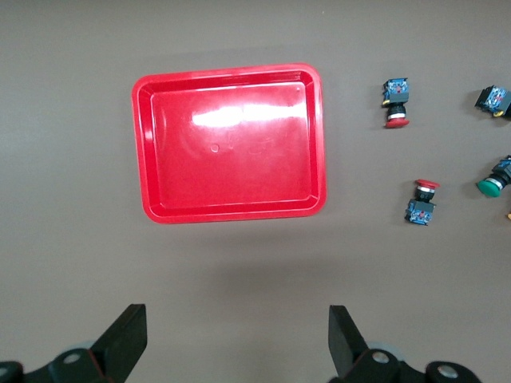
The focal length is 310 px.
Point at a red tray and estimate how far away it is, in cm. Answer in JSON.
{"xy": [229, 139], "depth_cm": 56.5}
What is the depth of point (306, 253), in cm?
58.7
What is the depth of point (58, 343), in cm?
63.1
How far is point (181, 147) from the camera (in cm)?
57.1
